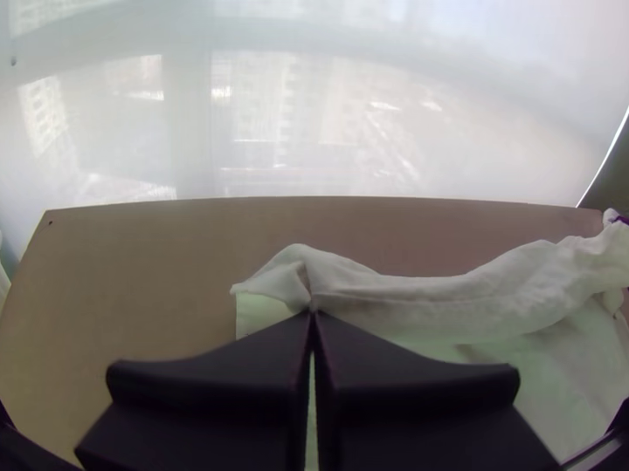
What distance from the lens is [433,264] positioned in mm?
317

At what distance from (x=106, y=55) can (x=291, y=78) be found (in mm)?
331

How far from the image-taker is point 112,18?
0.300 m

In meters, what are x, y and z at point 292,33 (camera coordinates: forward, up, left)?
(0.410, 0.329, 0.035)

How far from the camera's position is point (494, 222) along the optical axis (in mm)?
398

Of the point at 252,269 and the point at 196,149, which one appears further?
the point at 196,149

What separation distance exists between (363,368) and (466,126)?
0.692 metres

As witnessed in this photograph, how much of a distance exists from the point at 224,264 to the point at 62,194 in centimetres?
52.1

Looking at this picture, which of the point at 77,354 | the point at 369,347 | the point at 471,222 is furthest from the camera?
the point at 471,222

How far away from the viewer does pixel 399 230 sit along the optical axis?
0.350 metres

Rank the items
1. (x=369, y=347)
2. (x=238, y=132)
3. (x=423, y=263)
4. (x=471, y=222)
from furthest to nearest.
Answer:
(x=238, y=132), (x=471, y=222), (x=423, y=263), (x=369, y=347)

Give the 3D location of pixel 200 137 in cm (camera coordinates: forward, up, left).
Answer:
(50.6, 18.1, 20.9)

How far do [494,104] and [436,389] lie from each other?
728 millimetres

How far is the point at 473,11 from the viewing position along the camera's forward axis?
0.394 metres

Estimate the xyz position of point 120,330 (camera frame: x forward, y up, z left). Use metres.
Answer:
(0.207, -0.079, 0.163)

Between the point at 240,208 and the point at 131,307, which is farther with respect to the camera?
the point at 240,208

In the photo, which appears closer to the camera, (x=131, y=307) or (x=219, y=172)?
(x=131, y=307)

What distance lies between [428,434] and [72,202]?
0.729 meters

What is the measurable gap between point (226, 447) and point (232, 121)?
0.544 m

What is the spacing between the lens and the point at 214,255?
28.1 centimetres

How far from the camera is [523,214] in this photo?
0.439 meters

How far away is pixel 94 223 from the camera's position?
0.931 ft

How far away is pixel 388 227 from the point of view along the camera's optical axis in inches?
13.85
